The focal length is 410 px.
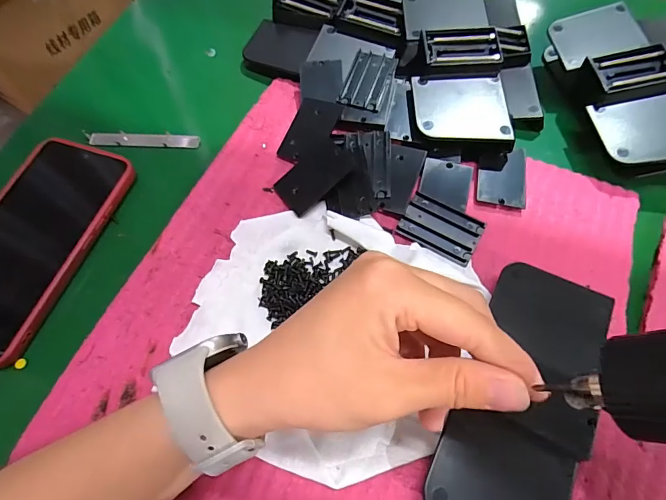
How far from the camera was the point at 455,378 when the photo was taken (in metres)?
0.166

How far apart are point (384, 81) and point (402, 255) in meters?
0.153

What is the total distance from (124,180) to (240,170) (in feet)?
0.286

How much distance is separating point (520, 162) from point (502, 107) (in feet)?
0.145

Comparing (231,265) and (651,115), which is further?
(651,115)

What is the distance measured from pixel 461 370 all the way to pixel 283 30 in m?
0.364

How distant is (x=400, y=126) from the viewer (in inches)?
12.58

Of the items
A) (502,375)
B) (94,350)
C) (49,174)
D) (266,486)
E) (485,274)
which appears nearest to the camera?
(502,375)

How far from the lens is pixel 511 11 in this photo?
15.57 inches

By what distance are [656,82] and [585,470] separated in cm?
29.3

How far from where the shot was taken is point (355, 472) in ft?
0.745

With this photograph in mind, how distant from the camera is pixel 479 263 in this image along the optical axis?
29.0 centimetres

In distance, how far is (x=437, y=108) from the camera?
1.035ft

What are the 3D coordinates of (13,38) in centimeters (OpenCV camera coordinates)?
(-85.8, -56.8, 110.7)

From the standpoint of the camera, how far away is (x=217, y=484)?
8.94 inches

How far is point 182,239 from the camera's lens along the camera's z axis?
11.49 inches

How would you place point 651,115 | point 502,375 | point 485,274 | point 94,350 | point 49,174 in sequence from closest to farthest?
1. point 502,375
2. point 94,350
3. point 485,274
4. point 651,115
5. point 49,174

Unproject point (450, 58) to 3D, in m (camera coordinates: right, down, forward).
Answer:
(0.093, -0.152, 0.327)

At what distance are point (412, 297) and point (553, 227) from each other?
0.653 feet

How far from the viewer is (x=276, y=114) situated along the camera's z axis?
0.347m

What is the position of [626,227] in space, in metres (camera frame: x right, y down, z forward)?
(0.218, -0.017, 0.306)

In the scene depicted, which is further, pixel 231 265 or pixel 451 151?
pixel 451 151

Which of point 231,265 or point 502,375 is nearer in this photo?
point 502,375
